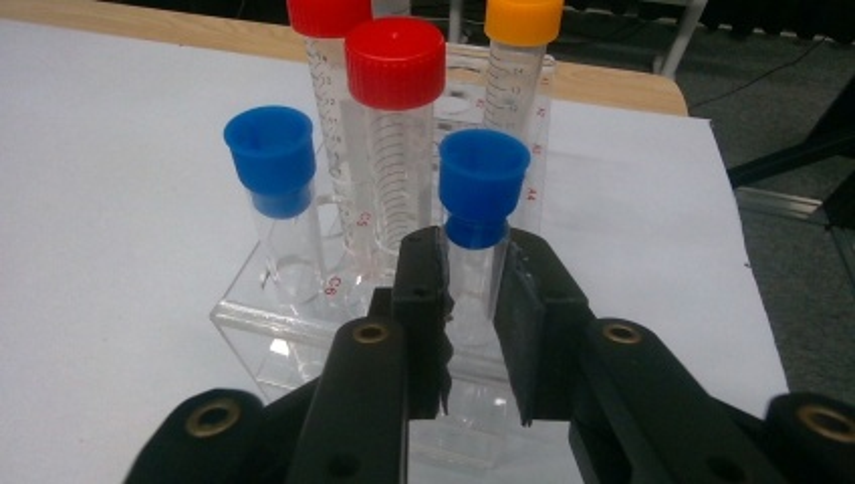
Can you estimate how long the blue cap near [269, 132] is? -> 0.022 meters
